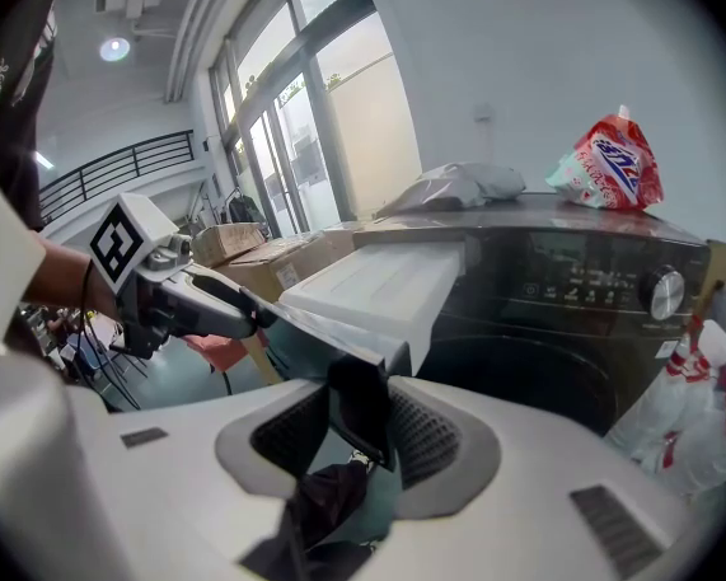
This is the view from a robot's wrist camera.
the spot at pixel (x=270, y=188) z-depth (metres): 2.382
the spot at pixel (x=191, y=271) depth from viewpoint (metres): 0.172
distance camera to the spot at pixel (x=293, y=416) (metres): 0.067
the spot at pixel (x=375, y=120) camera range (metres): 1.198
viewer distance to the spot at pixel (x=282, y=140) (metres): 1.816
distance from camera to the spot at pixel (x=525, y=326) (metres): 0.219
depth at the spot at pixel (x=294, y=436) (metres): 0.067
